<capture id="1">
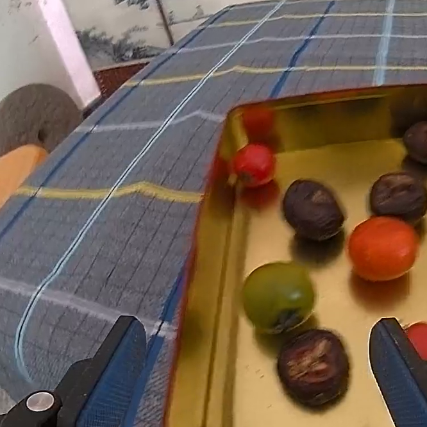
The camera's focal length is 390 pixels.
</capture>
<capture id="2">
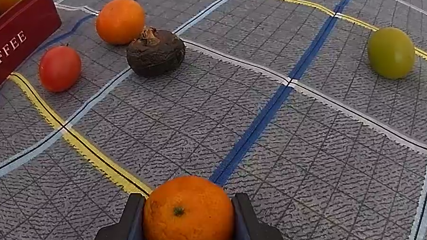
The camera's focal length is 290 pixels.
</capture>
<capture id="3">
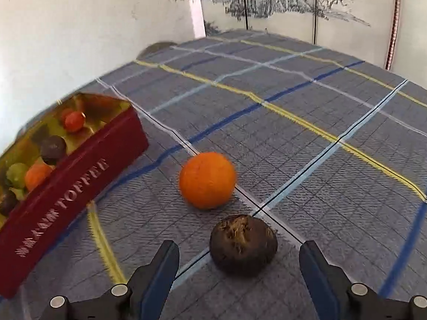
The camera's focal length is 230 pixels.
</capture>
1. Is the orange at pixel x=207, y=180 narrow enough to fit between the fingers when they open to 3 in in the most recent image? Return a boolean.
True
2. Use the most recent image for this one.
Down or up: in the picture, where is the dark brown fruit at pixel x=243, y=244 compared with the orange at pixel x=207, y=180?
Down
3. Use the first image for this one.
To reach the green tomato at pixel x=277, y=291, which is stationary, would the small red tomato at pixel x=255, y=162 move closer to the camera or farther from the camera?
Closer
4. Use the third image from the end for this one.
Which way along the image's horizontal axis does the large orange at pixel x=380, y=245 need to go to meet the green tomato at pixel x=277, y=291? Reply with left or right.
Left
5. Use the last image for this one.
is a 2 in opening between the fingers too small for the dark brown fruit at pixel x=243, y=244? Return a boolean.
False
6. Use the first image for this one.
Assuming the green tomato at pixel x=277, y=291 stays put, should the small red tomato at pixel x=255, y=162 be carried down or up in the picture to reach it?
Down
